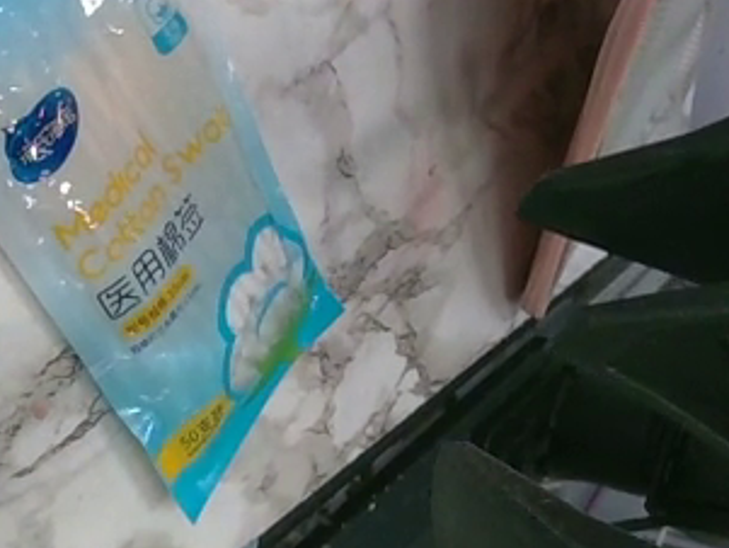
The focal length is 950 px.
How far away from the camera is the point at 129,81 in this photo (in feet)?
0.788

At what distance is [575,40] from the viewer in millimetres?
525

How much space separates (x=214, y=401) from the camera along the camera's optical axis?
28.1 centimetres

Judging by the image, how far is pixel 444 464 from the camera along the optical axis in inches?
5.75

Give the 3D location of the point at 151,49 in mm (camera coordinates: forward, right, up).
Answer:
(248, -56, 59)

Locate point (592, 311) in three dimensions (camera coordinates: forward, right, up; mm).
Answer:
(225, 50, -9)

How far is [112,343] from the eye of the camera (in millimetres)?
244

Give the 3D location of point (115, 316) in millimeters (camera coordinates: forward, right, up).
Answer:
(241, -65, -11)

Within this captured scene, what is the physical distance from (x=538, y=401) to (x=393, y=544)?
14.9 cm

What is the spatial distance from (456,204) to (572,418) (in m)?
0.194

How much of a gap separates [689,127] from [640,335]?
1.998 feet

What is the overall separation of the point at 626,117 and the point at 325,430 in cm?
21.4

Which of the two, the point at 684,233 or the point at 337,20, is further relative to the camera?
the point at 337,20

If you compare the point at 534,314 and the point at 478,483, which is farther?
the point at 534,314

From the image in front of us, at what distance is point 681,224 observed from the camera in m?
0.269

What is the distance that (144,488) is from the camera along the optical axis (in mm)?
278

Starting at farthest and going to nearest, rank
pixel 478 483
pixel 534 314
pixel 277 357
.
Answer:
pixel 534 314, pixel 277 357, pixel 478 483

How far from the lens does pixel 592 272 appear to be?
0.627m

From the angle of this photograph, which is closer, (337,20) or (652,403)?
(652,403)

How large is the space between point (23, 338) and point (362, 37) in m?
0.173

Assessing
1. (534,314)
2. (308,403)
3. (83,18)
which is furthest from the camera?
(534,314)

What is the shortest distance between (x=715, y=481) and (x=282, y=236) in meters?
0.302

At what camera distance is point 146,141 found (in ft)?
0.802
